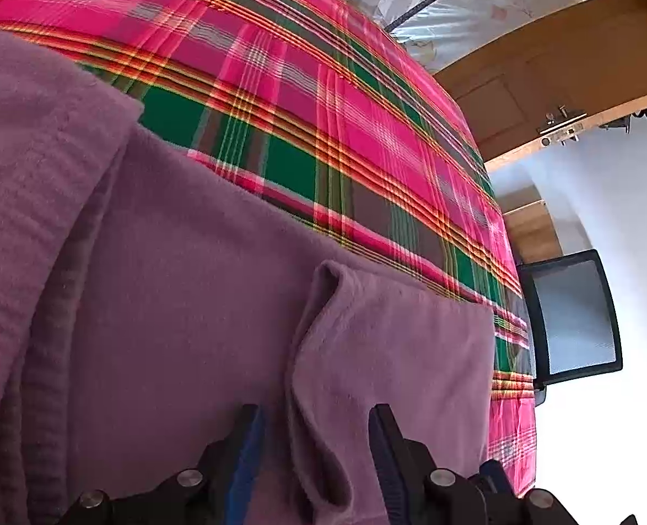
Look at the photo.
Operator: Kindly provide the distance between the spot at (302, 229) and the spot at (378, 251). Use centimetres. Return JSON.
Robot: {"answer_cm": 7.9}
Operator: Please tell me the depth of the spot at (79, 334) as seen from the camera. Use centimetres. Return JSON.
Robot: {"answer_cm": 8.3}
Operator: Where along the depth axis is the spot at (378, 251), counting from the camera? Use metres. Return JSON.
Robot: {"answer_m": 0.220}
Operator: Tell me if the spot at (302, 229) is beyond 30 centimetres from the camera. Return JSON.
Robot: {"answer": false}
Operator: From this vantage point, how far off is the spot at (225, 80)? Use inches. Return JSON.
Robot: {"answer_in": 7.3}
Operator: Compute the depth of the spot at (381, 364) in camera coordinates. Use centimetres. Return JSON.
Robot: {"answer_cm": 14.9}
